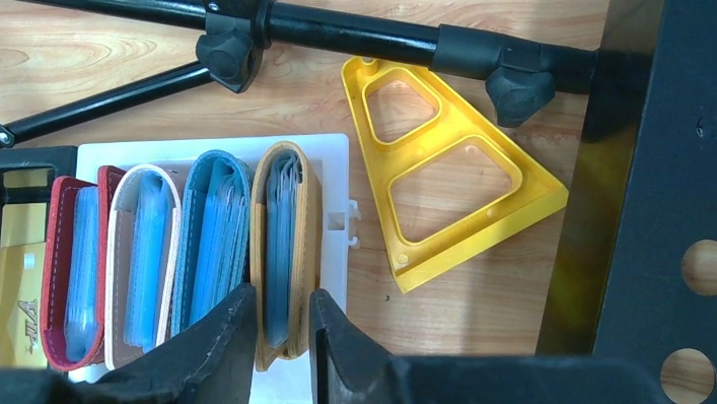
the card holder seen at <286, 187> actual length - 73 millimeters.
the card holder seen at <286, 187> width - 25 millimeters.
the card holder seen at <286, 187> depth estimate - 149 millimeters.
